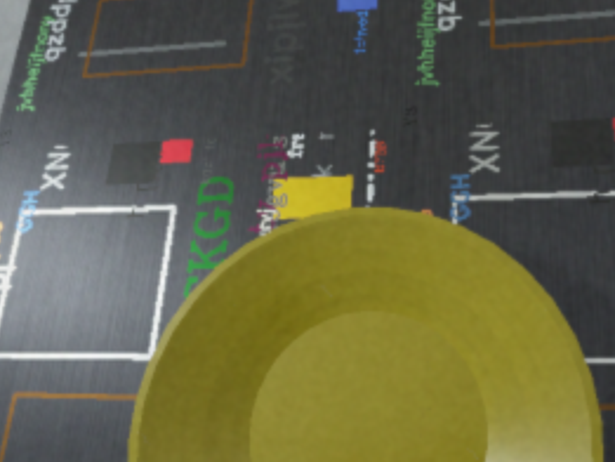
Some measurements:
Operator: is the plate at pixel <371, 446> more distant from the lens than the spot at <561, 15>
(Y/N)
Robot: N.
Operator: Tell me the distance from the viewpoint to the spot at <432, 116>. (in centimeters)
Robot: Roughly 20.1 centimeters.
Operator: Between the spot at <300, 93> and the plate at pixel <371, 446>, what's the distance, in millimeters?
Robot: Roughly 143 millimeters.
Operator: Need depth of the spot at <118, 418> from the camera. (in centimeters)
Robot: Roughly 19.9 centimeters.
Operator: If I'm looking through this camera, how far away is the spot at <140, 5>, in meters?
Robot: Roughly 0.269 meters.
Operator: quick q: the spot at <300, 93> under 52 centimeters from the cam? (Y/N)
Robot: Y.
